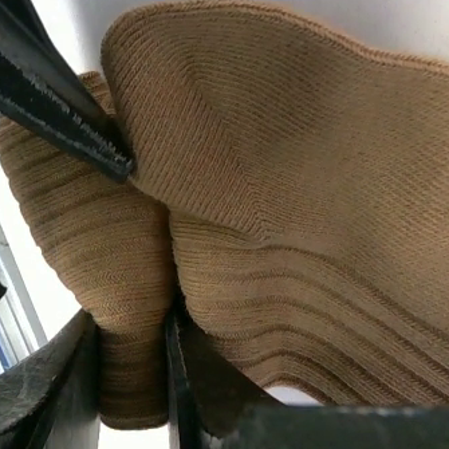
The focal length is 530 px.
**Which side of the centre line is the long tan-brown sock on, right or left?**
right

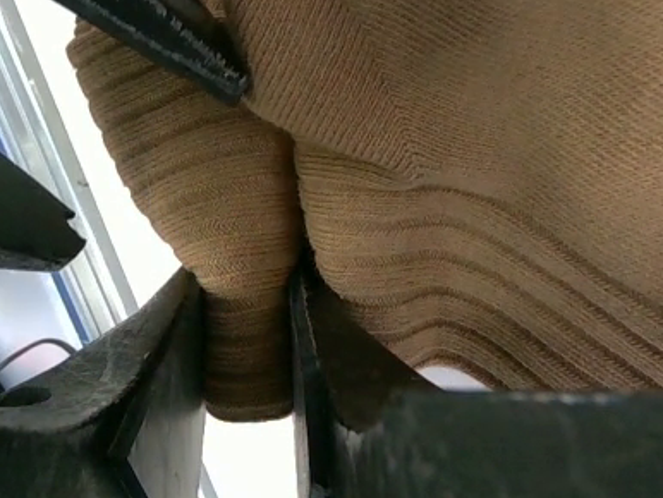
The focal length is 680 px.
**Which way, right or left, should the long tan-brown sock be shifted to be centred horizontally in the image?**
left

